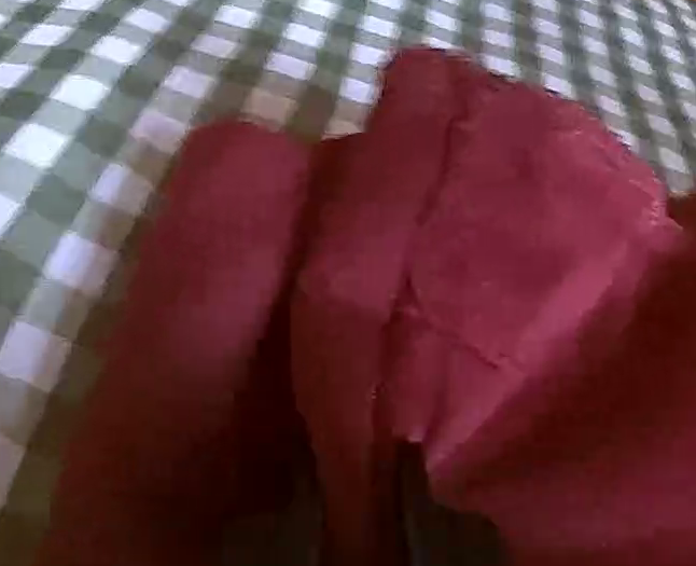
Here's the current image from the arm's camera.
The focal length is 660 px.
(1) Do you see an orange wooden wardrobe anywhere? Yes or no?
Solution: no
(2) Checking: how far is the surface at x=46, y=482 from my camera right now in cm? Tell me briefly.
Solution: The surface at x=46, y=482 lies at roughly 12.1 centimeters from the camera.
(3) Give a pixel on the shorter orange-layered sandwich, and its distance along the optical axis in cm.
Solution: This photo doesn't show any shorter orange-layered sandwich.
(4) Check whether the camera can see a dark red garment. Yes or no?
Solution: yes
